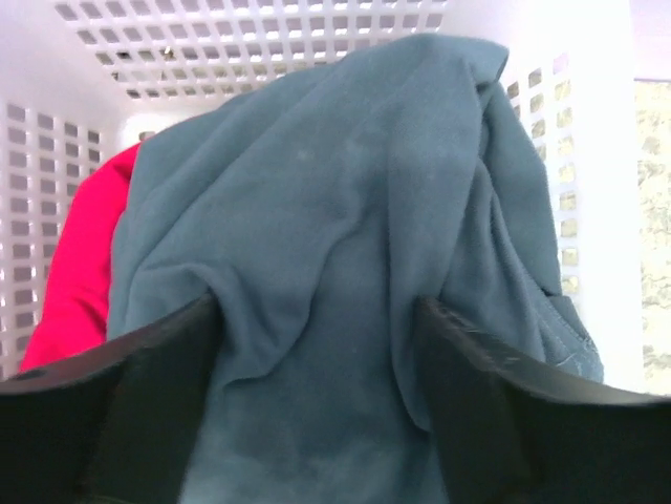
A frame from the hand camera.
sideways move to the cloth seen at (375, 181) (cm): right 2.0
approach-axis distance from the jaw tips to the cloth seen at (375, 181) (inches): 1.2
